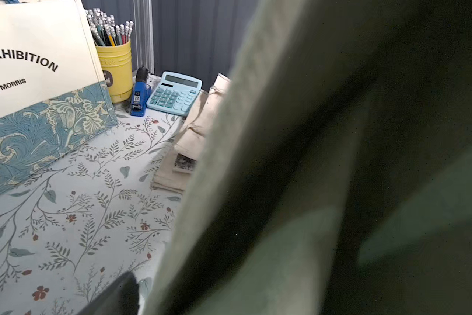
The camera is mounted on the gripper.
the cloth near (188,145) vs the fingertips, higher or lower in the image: higher
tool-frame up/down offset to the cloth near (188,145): 5.4 in down
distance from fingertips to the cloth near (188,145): 16.7 in
